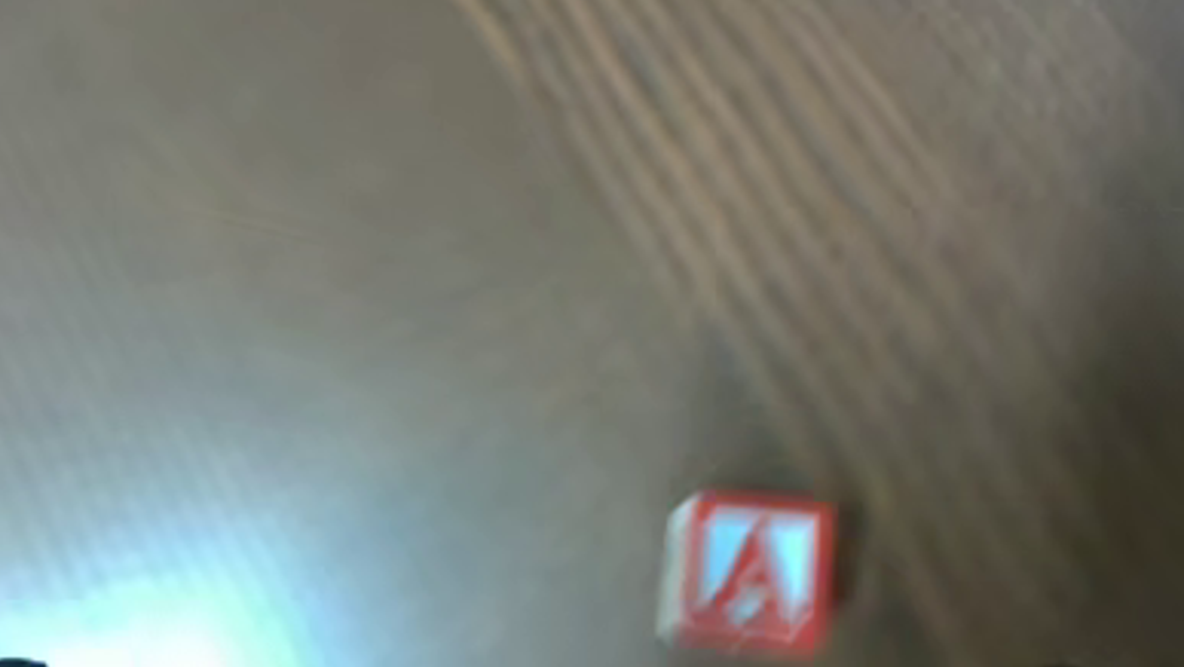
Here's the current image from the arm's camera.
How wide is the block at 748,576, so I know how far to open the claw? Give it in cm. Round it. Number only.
4
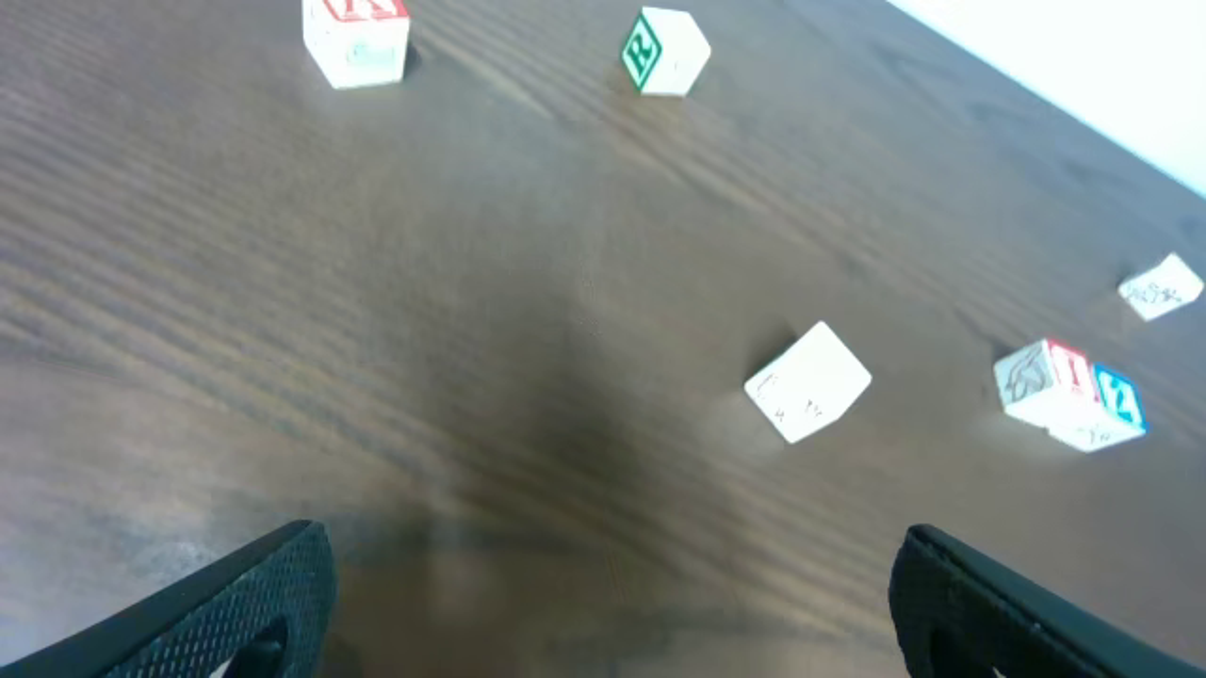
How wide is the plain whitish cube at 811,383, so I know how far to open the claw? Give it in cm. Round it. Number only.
4
